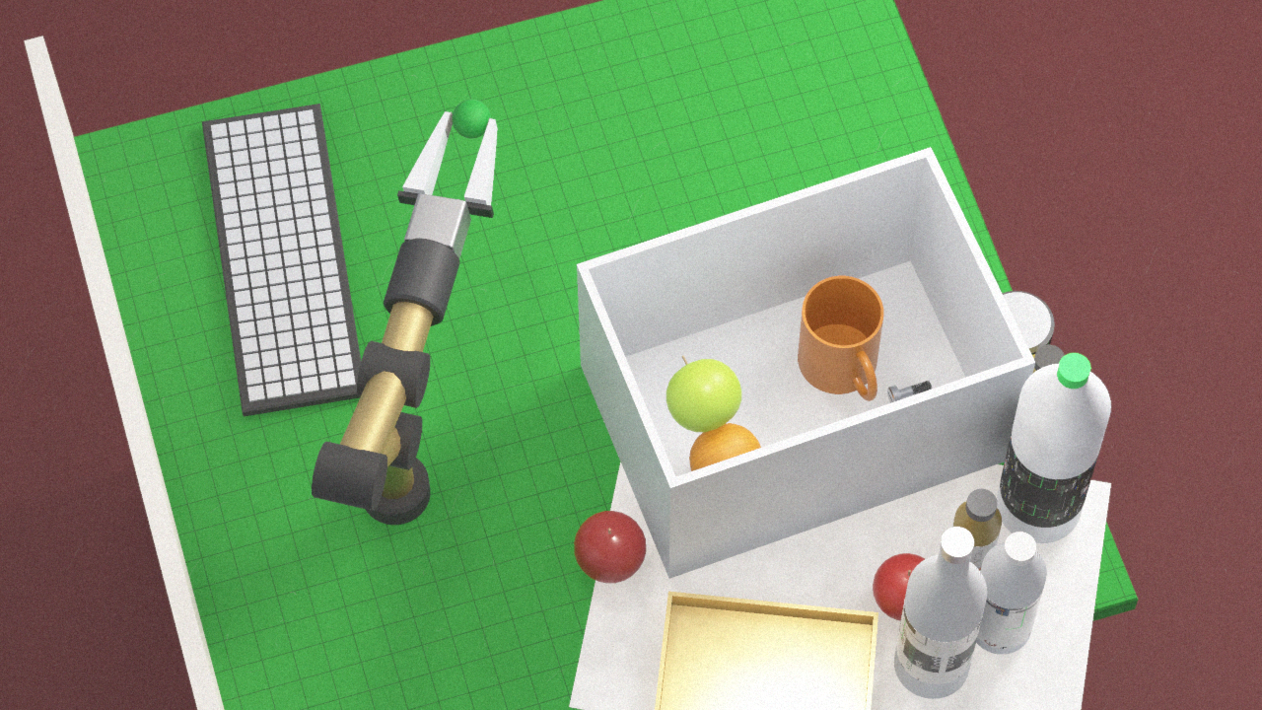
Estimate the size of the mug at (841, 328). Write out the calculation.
Actual size ~ 12.6 cm
Endpoints: (835, 393), (846, 276)
Size in the image = sqrt((846 - 835)**2 + (393 - 276)**2) = 118 px
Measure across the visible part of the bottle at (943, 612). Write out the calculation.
Actual size ~ 7.3 cm
Endpoints: (904, 603), (980, 621)
Size in the image = sqrt((980 - 904)**2 + (621 - 603)**2) = 78 px
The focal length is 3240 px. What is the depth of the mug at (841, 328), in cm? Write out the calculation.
Depth = focal length * actual size / size in the image = 3240 * 12.6 / 118 = 346.0 cm
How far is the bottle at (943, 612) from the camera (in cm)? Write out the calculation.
Depth = focal length * actual size / size in the image = 3240 * 7.3 / 78 = 303.2 cm
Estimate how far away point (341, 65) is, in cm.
455.8
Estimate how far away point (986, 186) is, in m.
4.46
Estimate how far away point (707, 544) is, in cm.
325.0
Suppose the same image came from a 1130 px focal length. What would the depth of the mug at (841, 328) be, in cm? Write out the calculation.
Depth = focal length * actual size / size in the image = 1130 * 12.6 / 118 = 120.7 cm
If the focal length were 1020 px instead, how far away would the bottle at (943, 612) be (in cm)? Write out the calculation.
Depth = focal length * actual size / size in the image = 1020 * 7.3 / 78 = 95.5 cm
